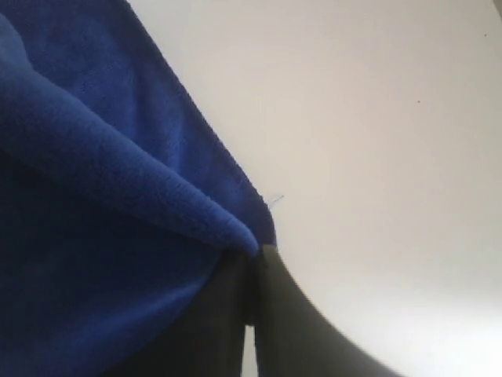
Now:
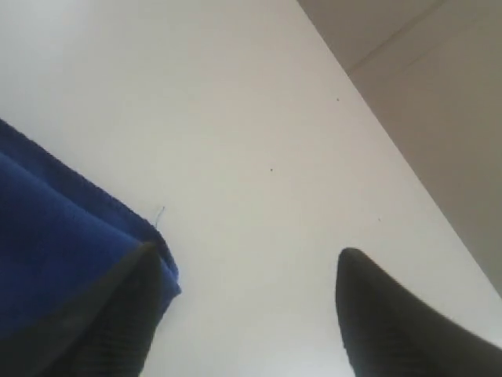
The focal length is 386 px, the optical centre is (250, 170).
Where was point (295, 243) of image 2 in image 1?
[431, 170]
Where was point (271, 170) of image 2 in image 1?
[415, 96]
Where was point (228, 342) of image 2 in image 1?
[371, 245]
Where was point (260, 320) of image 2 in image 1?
[397, 232]
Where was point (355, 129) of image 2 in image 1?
[495, 65]
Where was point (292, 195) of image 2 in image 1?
[432, 124]
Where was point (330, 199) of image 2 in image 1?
[466, 134]
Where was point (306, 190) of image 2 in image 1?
[444, 121]
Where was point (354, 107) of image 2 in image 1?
[496, 42]
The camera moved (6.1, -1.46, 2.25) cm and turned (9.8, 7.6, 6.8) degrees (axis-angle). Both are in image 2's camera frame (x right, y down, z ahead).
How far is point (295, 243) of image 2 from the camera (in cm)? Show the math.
Same point in image 1: (431, 170)
Lens distortion: small
Corrected for the turn = (431, 170) rotated by (-9.8, -7.6, -6.8) degrees = (376, 217)
Parallax in x = 376 − 295 = 81 px
Pixels from centre = 376 − 250 = 126 px
Depth = (focal length × move right − pixels from centre × move ahead) ÷ parallax = (386 × 6.1 − 126 × 2.25) ÷ 81 = (2354.6 − 283.5) ÷ 81 = 2071.1 ÷ 81 = 25.6 cm
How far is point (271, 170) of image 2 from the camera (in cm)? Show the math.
Same point in image 1: (415, 96)
Lens distortion: small
Corrected for the turn = (415, 96) rotated by (-9.8, -7.6, -6.8) degrees = (349, 150)
Parallax in x = 349 − 271 = 78 px
Pixels from centre = 349 − 250 = 99 px
Depth = (focal length × move right − pixels from centre × move ahead) ÷ parallax = (386 × 6.1 − 99 × 2.25) ÷ 78 = (2354.6 − 222.75) ÷ 78 = 2131.85 ÷ 78 = 27.3 cm
